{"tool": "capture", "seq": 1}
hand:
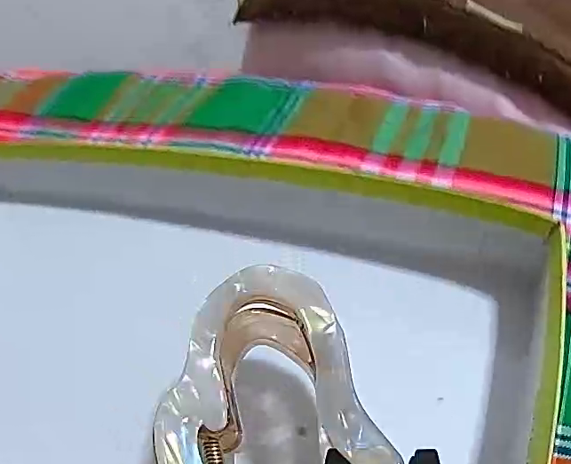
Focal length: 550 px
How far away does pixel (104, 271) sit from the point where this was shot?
It's 21.4 centimetres away.
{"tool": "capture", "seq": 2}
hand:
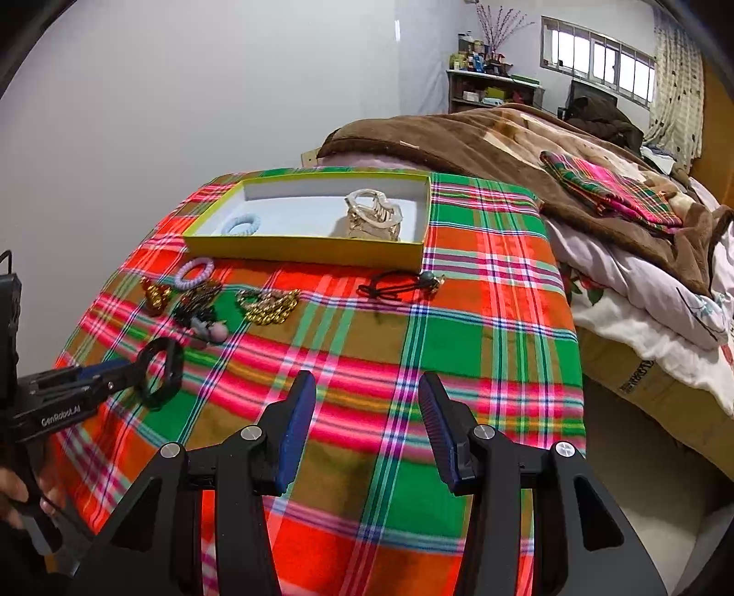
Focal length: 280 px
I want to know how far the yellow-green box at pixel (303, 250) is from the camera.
Looks like 25.5 centimetres.
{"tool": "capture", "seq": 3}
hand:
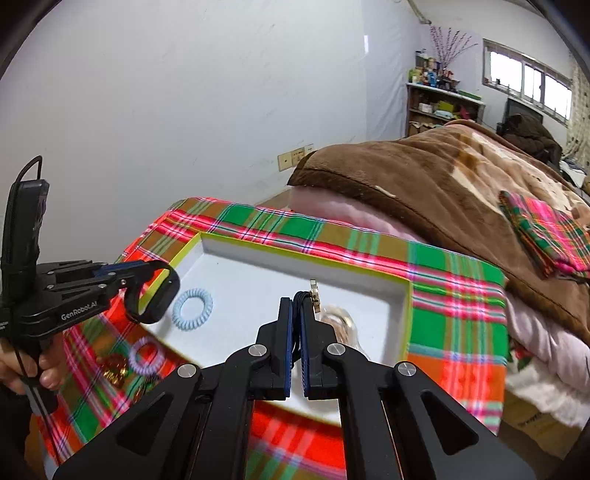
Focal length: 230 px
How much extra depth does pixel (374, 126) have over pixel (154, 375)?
Pixel (374, 126) is farther by 129.0 centimetres.
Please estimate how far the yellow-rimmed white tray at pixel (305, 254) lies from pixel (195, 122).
approx 80.5 centimetres
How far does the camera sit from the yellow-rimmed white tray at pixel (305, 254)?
24.9 centimetres.
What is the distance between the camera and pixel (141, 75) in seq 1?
Roughly 32.9 centimetres from the viewpoint.
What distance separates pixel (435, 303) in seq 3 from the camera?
The camera is 21.8 centimetres from pixel (435, 303) in seq 3.
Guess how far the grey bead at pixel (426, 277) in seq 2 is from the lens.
About 22.9 centimetres.
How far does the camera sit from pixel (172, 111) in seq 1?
29.4 centimetres from the camera.
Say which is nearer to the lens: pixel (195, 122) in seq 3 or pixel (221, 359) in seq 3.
Pixel (221, 359) in seq 3 sits closer.
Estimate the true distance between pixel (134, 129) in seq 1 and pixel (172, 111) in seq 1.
Just about 2.3 centimetres.
